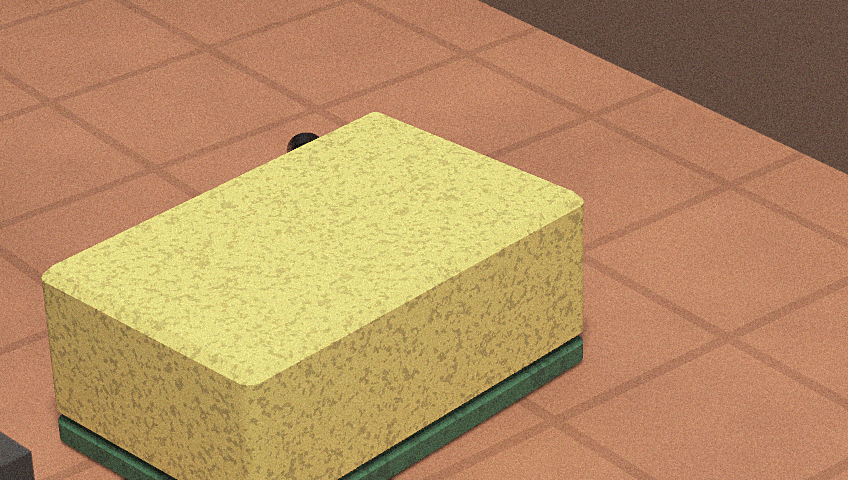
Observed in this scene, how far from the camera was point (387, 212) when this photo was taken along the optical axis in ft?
1.68

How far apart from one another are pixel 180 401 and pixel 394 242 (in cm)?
5.5

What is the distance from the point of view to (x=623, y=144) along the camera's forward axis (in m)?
0.62

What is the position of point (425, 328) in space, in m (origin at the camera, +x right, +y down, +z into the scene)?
(0.000, 0.017, 0.492)

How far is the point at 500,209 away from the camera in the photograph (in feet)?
1.68

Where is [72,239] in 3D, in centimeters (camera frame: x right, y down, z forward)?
(-8.2, 0.0, 59.0)

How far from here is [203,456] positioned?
47.9 cm

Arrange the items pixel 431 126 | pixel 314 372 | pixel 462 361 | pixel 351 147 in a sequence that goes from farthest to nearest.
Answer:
1. pixel 431 126
2. pixel 351 147
3. pixel 462 361
4. pixel 314 372

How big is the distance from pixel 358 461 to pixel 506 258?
0.166ft

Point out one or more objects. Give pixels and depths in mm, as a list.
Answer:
- sponge (319, 313): 478 mm

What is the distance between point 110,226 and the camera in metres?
0.59

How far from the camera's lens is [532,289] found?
0.51m

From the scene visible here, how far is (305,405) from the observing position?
47.3 cm

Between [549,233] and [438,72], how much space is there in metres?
0.16

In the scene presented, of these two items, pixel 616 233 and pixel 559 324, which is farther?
pixel 616 233

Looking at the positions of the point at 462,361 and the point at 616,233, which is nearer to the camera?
the point at 462,361

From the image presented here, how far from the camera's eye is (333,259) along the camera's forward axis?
49.6cm

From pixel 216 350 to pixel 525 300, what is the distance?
0.07 meters
